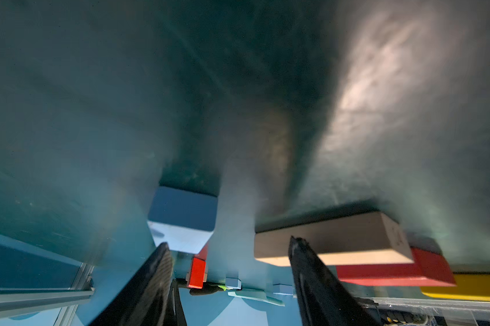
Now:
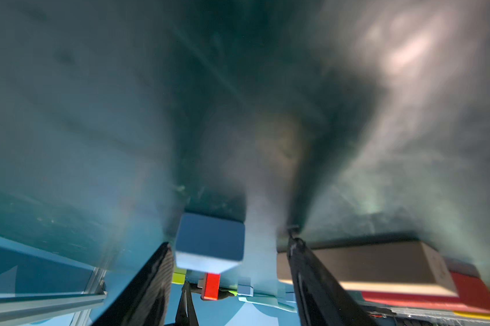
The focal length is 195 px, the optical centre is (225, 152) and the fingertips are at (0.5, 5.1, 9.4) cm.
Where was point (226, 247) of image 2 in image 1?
[198, 219]
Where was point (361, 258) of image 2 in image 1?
[327, 231]
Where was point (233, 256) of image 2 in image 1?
[205, 228]
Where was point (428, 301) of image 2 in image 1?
[394, 276]
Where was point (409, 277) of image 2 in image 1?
[369, 245]
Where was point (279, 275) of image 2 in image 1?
[256, 254]
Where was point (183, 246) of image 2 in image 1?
[155, 217]
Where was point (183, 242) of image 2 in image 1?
[156, 214]
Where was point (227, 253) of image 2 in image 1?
[199, 224]
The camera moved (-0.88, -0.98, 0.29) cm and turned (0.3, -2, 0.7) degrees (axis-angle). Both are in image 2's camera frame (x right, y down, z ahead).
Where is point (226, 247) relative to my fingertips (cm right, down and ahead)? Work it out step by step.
Match in image 1: (198, 219)
Lens distortion: small
Without the rotation = (198, 219) rotated by (-0.3, 2, -0.7) degrees = (206, 220)
Shift in y = 220 − 247 = -27 px
Pixels from centre = 220 − 152 = 68 px
Depth = (focal length × move down − pixels from centre × move ahead) / shift = (195 × (-0.98) − 68 × 0.29) / (-27) = (-191.1 − 19.72) / (-27) = -210.82 / (-27) = 7.8 cm
Right of the camera ≈ 0.0 cm
Down from the camera ≈ 3.6 cm
From the fingertips = (right, down, depth) − fingertips = (0.0, 3.6, 7.8) − (0.5, 5.1, 9.4) = (-0.5, -1.5, -1.6) cm
Between the fingers? no
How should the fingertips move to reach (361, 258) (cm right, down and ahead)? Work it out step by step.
Match in image 1: (327, 231)
Lens distortion: small
Without the rotation = (327, 231) rotated by (-0.3, 2, -0.7) degrees = (337, 232)
Shift in y = 232 − 258 = -26 px
Pixels from centre = 232 − 152 = 80 px
Depth = (focal length × move down − pixels from centre × move ahead) / shift = (195 × (-0.98) − 80 × 0.29) / (-26) = (-191.1 − 23.2) / (-26) = -214.3 / (-26) = 8.2 cm
Right of the camera ≈ 5.8 cm
Down from the camera ≈ 4.2 cm
From the fingertips = (right, down, depth) − fingertips = (5.8, 4.2, 8.2) − (0.5, 5.1, 9.4) = (5.3, -0.9, -1.2) cm
Between the fingers? no
